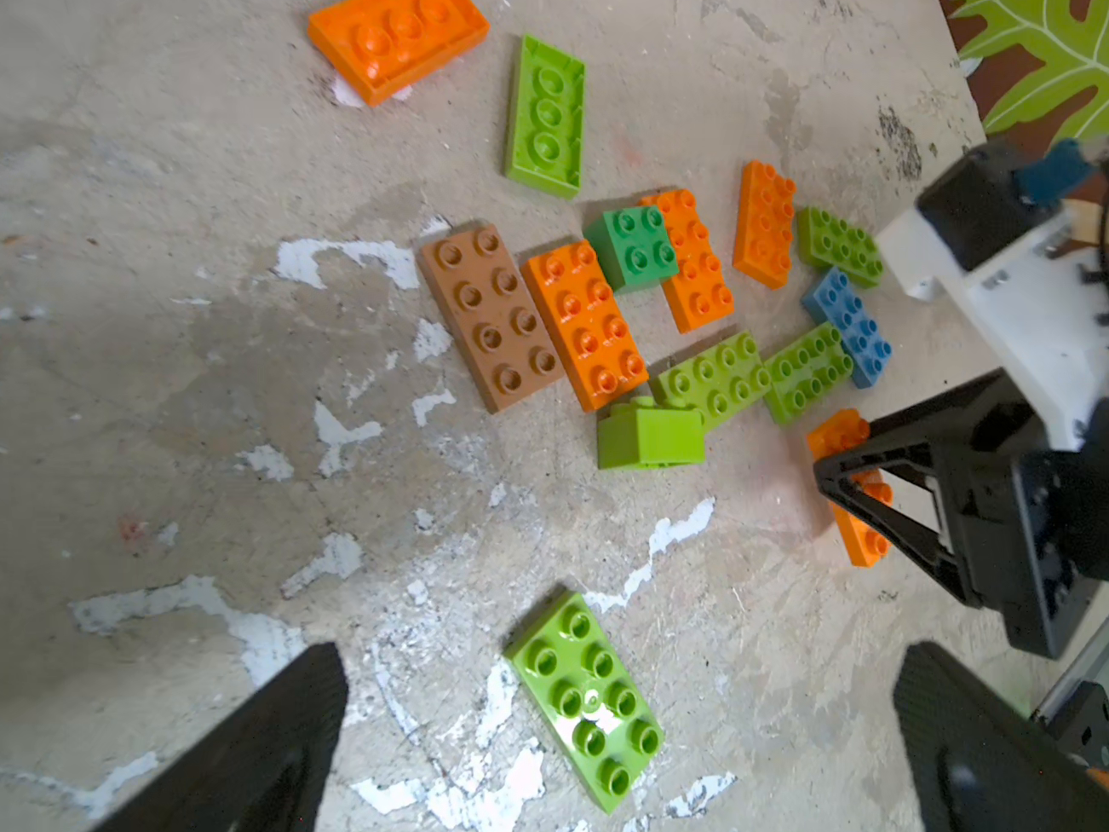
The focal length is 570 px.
**Question:** If each half of the frame held a separate inventory, which half's inventory, left or right, would be missing the blue brick at pixel <850, 327>?
Options: left | right
**Answer:** left

**Question:** To get the upturned orange brick at pixel <397, 27> sliding away from the lego bricks, which side of it do I hit, left or right, camera view?
Options: right | left
**Answer:** right

**Question:** Is a leftward sweep from the image centre the one that risks meeting the flat lime brick at pixel <808, 373>?
Options: no | yes
**Answer:** no

**Question:** Looking from the camera, should the label 'the upturned lime brick at pixel <546, 115> is on the right of the lego bricks' be rejected?
Options: yes | no
**Answer:** yes

**Question:** To check whether a tray fits between them, you run a ruler from the brown brick at pixel <497, 316> toward the blue brick at pixel <850, 327>. Which way in the picture does it point, right or left?
Options: right | left
**Answer:** right

**Question:** Suppose the flat lime brick at pixel <808, 373> slid a tiny bit left within the picture. Would its on-screen distance from the upturned lime brick at pixel <546, 115> grow?
Options: yes | no
**Answer:** no

